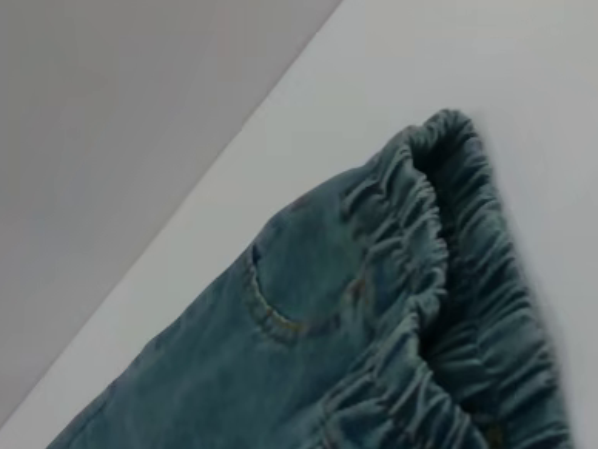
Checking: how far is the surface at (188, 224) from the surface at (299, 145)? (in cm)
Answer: Approximately 11.4 centimetres.
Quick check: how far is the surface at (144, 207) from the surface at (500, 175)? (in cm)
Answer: Approximately 29.8 centimetres.
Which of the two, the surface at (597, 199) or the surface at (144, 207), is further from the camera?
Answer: The surface at (144, 207).
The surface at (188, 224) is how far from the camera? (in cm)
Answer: Approximately 53.9 centimetres.
